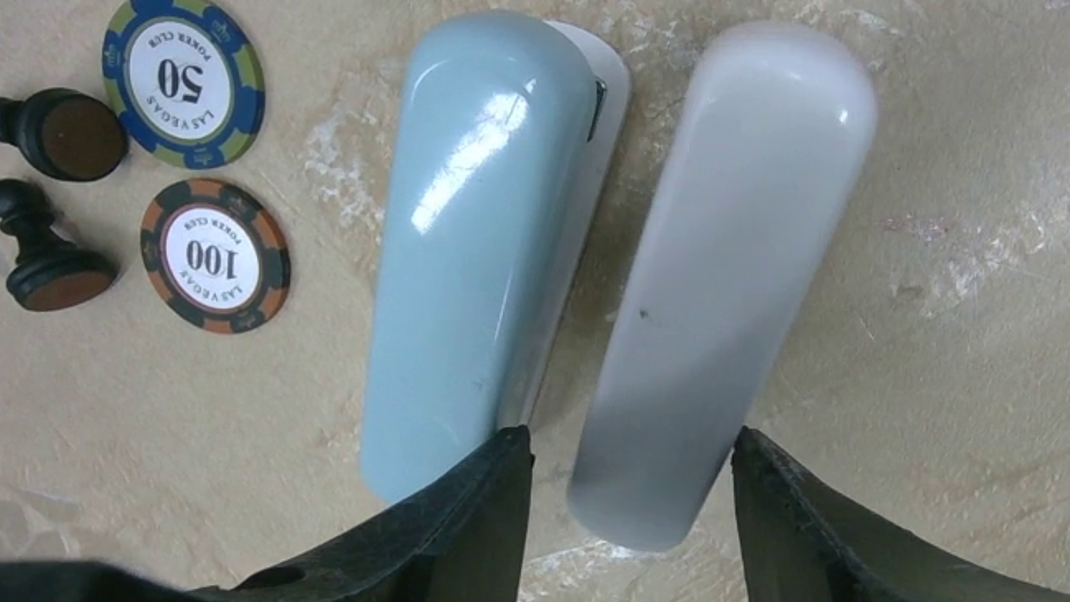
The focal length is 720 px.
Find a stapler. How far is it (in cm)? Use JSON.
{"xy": [775, 126], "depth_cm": 10.4}
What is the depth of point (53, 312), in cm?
19.5
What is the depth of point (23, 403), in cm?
20.7
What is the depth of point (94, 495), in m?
0.21
